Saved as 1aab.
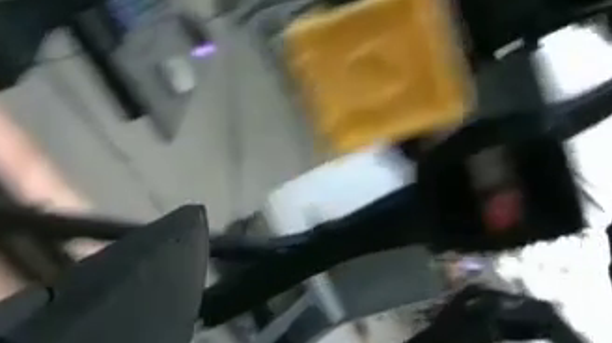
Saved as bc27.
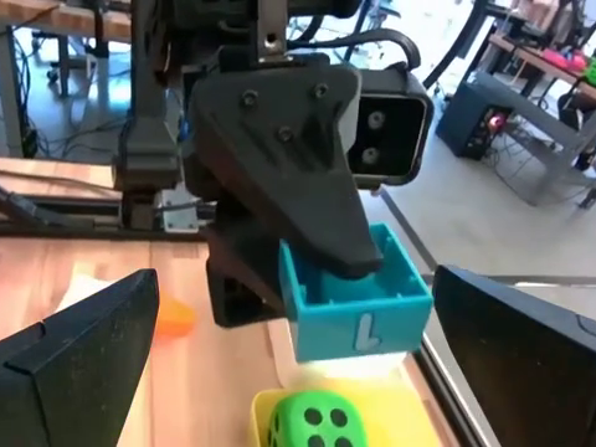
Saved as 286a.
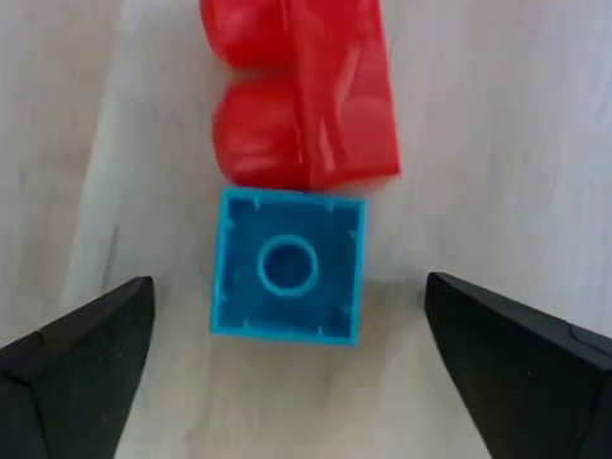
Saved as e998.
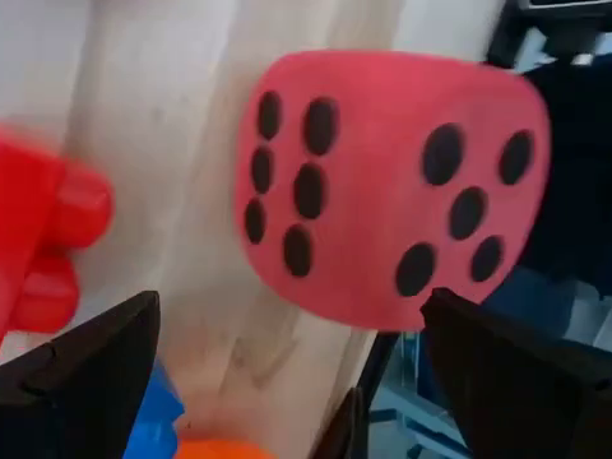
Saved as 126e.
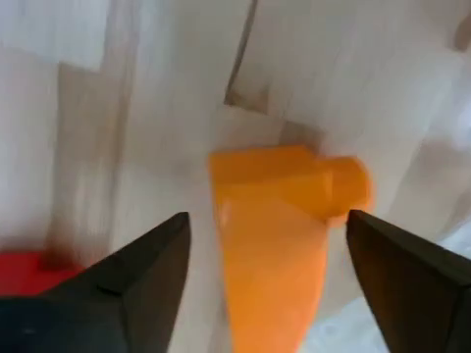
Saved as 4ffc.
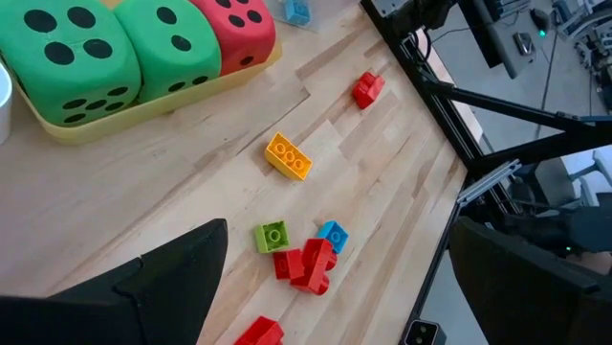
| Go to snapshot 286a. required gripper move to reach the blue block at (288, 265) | Left: 0.4 cm, up: 1.5 cm and back: 1.0 cm |
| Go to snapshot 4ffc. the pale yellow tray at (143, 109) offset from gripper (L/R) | Left: 16.9 cm |
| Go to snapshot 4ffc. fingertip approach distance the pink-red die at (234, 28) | 24.6 cm |
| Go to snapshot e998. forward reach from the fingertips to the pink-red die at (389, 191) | 0.6 cm |
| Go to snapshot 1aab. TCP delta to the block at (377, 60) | Left: 0.4 cm, up: 2.4 cm and forward: 2.8 cm |
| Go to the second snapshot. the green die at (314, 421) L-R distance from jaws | Right: 3.3 cm |
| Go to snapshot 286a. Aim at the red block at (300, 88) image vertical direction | Up |
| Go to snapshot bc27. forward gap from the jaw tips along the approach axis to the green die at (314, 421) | 18.3 cm |
